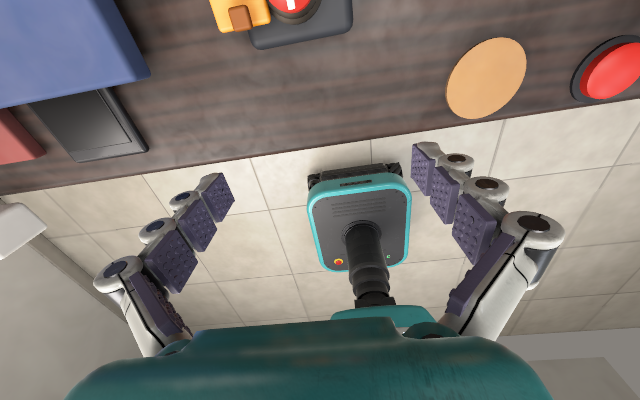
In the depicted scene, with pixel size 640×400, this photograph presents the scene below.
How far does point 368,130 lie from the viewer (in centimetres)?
33.0

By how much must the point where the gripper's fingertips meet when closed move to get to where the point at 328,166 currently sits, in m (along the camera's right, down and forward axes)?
(0.046, -0.155, 1.050)

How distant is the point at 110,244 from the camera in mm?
1550

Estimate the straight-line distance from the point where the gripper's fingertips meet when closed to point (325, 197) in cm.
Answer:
87.2

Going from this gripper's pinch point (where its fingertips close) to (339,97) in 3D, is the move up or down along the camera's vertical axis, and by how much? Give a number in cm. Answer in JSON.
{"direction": "up", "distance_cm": 11.7}

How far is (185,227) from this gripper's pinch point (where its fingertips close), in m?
0.078

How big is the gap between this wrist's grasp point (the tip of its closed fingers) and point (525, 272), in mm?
108

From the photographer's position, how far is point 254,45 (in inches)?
9.72

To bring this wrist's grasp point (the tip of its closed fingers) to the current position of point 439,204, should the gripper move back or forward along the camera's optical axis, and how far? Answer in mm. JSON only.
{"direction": "back", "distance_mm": 37}

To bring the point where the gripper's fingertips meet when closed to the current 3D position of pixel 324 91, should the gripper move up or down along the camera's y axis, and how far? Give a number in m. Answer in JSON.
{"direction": "up", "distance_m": 0.123}

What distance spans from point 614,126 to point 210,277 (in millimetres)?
2433

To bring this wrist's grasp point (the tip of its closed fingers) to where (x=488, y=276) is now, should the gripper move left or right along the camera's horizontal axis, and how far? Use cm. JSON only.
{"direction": "right", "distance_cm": 4.7}

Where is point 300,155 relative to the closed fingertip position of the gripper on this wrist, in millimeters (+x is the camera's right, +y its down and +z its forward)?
(-95, -205, 1017)

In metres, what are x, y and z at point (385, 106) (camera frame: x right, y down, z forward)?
(0.087, -0.124, 0.311)

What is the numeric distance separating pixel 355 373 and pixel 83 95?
424mm

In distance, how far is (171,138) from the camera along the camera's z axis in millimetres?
340

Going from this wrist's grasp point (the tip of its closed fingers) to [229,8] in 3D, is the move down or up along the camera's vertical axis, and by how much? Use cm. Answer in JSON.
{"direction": "up", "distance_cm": 15.3}

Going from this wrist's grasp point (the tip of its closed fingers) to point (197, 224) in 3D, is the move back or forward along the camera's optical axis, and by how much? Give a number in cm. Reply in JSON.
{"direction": "back", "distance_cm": 3.0}

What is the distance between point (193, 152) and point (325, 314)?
1.994 metres

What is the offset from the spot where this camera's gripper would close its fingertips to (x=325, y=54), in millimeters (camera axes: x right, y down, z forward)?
(9, -156, 129)
